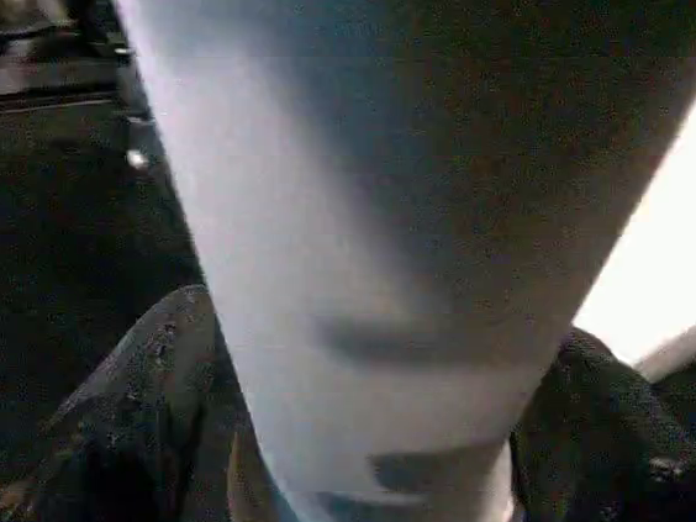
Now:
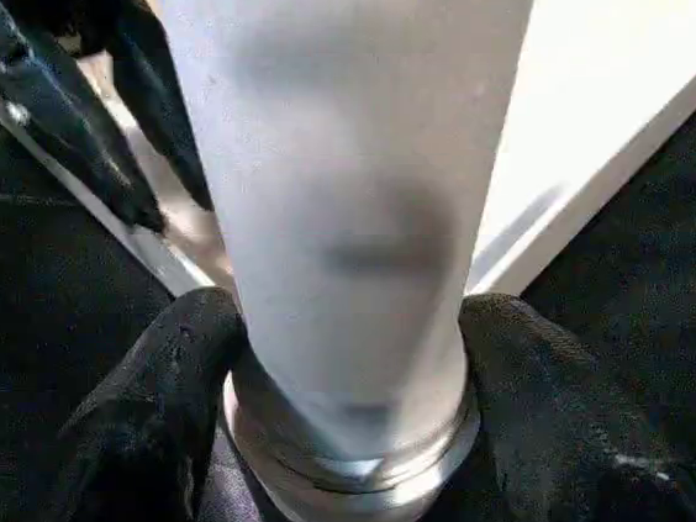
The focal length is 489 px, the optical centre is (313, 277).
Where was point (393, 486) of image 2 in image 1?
out of view
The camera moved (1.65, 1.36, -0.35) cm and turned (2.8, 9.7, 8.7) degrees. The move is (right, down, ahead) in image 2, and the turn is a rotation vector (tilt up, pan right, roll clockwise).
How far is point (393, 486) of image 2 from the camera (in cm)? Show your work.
Match in image 1: out of view, so can't triangulate
Depth ~ 9.6 cm
